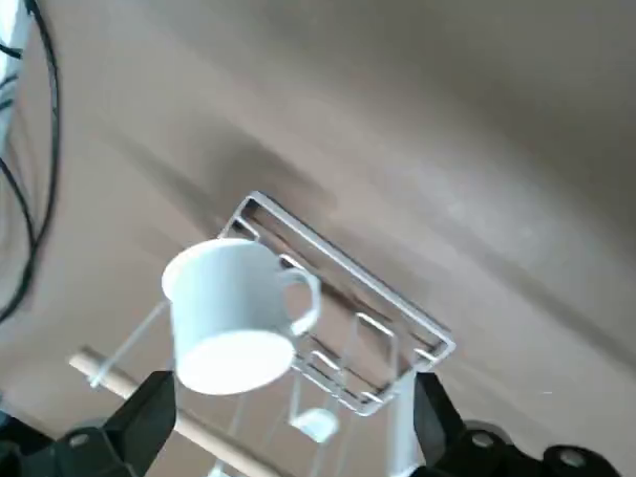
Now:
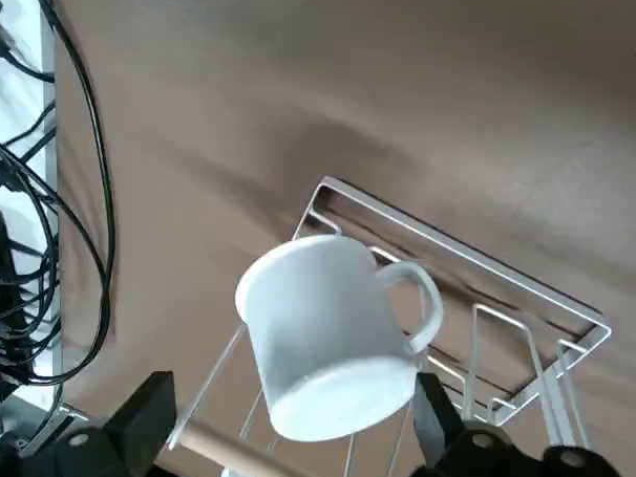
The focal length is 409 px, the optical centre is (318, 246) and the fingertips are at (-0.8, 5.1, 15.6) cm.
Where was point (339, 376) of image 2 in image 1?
[233, 339]
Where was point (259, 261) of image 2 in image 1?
[187, 251]
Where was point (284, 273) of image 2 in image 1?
[207, 262]
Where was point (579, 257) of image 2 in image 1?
[438, 286]
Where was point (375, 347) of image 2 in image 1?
[262, 323]
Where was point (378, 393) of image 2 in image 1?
[259, 358]
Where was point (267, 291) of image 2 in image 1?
[190, 274]
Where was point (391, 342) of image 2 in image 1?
[275, 322]
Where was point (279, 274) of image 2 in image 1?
[202, 263]
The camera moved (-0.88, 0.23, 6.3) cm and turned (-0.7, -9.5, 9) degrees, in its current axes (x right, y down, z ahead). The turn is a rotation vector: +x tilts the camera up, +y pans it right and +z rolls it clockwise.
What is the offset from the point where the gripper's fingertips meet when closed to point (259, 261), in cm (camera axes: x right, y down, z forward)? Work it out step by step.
In image 1: (187, 251)
Lens distortion: small
Corrected for the turn = (187, 251) rotated by (0.7, 9.5, -9) degrees = (260, 260)
Disparity in x = 260 − 259 = 1 px, too small to triangulate
Depth by eye ≈ 19.8 cm
Right of the camera = (x − centre x) × depth / focal length = (259 − 318) × 19.8 / 409 = -2.9 cm
Down from the camera = (y − centre y) × depth / focal length = (261 − 246) × 19.8 / 409 = 0.7 cm
From the fingertips = (right, down, depth) − fingertips = (-2.9, 0.7, 19.8) − (-0.8, 5.1, 15.6) = (-2.1, -4.4, 4.2) cm
Between the fingers? no
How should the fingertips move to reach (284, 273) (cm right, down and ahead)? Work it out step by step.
In image 1: (207, 262)
Lens distortion: small
Corrected for the turn = (207, 262) rotated by (0.7, 9.5, -9) degrees = (280, 268)
Disparity in y = 268 − 273 = -5 px, too small to triangulate
Depth by eye ≈ 18.6 cm
Right of the camera = (x − centre x) × depth / focal length = (284 − 318) × 18.6 / 409 = -1.5 cm
Down from the camera = (y − centre y) × depth / focal length = (273 − 246) × 18.6 / 409 = 1.2 cm
From the fingertips = (right, down, depth) − fingertips = (-1.5, 1.2, 18.6) − (-0.8, 5.1, 15.6) = (-0.7, -3.9, 3.0) cm
Between the fingers? no
